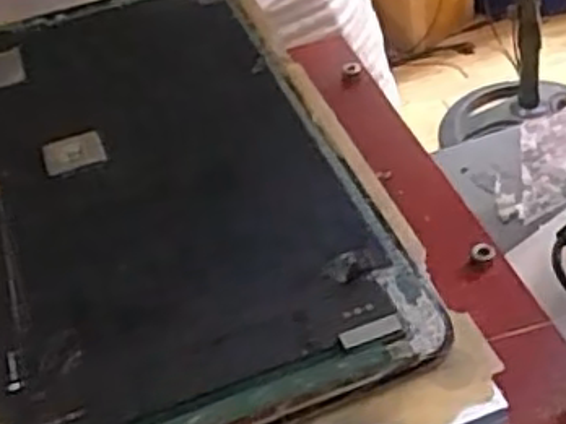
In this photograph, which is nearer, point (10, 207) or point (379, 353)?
point (379, 353)

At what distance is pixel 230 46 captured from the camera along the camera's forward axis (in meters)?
0.22

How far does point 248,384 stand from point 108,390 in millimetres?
22

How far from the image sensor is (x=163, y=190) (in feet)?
0.59

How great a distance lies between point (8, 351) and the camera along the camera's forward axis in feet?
0.51

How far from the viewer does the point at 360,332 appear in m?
0.14

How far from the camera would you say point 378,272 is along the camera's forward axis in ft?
0.50

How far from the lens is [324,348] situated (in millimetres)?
143

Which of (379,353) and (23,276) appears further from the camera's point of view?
(23,276)

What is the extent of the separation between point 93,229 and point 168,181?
0.02 m

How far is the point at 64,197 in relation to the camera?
18.4cm

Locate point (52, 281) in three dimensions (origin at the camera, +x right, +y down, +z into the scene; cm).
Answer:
(-3.9, 1.2, 16.4)

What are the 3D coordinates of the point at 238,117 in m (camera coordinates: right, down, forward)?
(-0.009, -0.020, 0.197)

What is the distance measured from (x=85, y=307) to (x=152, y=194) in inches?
1.18

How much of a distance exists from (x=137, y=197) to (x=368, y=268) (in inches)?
1.99

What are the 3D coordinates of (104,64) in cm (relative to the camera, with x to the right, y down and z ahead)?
(-4.1, -3.5, 21.9)

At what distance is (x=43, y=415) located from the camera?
0.470 feet

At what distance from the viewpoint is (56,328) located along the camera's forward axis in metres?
0.16

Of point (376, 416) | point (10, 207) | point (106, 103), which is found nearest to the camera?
point (376, 416)

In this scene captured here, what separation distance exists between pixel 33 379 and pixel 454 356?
0.216 ft

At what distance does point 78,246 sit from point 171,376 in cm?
3.9

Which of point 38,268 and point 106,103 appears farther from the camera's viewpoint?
point 106,103

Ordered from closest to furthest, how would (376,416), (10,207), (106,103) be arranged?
1. (376,416)
2. (10,207)
3. (106,103)
